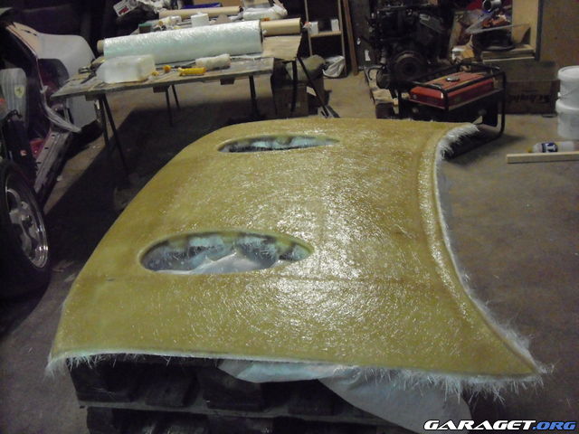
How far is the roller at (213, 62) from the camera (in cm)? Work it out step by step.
Edges: (195, 65), (231, 59)
Physical size ≈ 22.0 cm
Size in the image = √((231 − 195)² + (65 − 59)²) = 36 px
Focal length ≈ 620 px
Distance from the camera = focal length × physical size ÷ size in the image = 620 × 22.0 ÷ 36 = 378.9 cm
